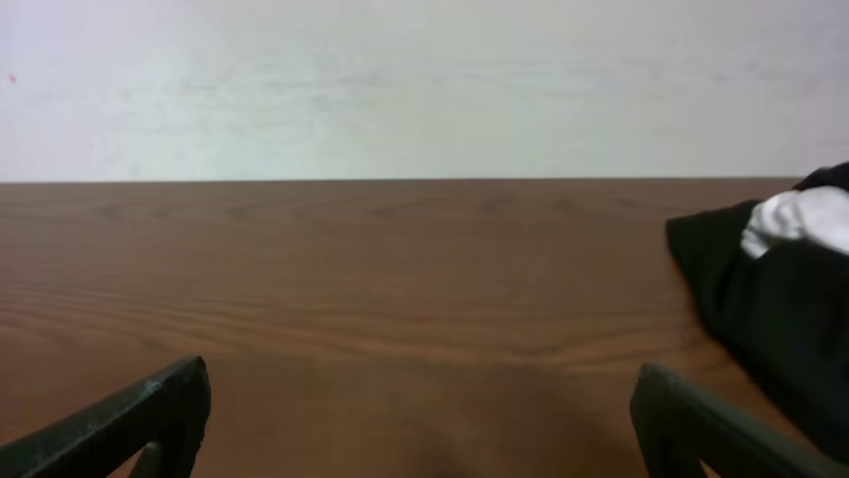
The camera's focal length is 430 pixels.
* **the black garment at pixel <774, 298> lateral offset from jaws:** right: 0.260 m
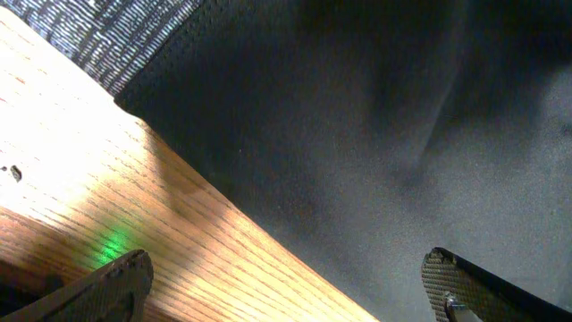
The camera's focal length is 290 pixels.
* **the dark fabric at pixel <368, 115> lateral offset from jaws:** right: 0.032 m
